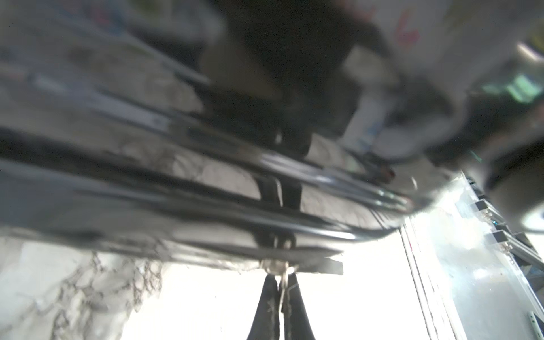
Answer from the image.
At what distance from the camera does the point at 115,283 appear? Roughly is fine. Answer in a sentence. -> The camera is 6 inches from the point at 115,283.
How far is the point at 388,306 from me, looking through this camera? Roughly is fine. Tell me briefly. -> Somewhere near 10 inches.
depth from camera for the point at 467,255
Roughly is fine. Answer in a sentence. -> The depth is 18 inches.
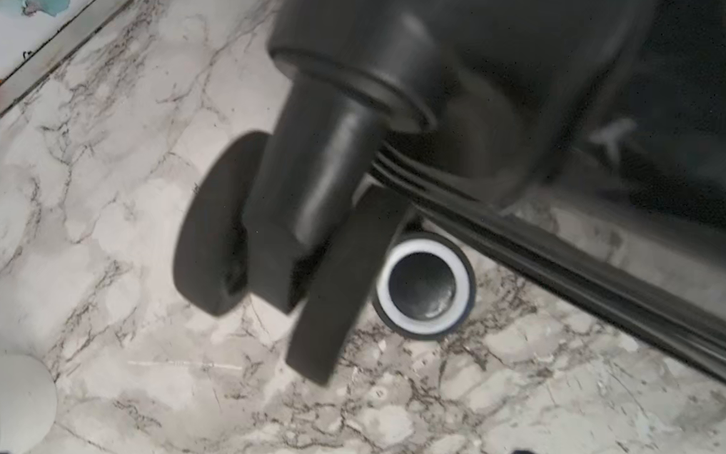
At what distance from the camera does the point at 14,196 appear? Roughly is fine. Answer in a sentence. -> The camera is 14 inches from the point at 14,196.
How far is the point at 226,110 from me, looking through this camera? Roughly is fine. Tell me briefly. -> Somewhere near 13 inches.
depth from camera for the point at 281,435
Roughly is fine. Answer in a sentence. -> The depth is 13 inches.
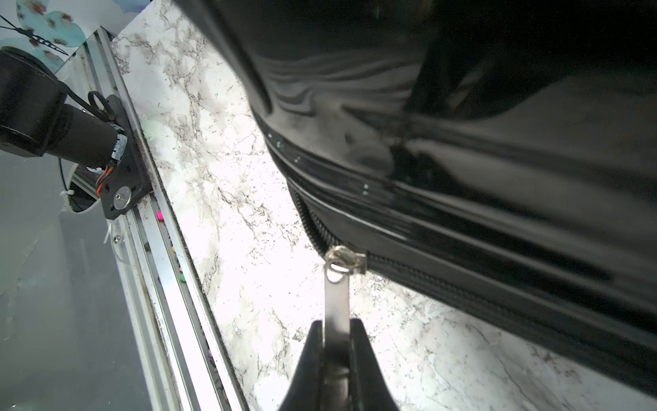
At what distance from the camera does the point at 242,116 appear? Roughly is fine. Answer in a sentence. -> The camera is 11 inches from the point at 242,116.
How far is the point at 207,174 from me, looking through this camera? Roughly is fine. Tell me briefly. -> Somewhere near 11 inches.
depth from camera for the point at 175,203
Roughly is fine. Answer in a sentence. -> The depth is 11 inches.
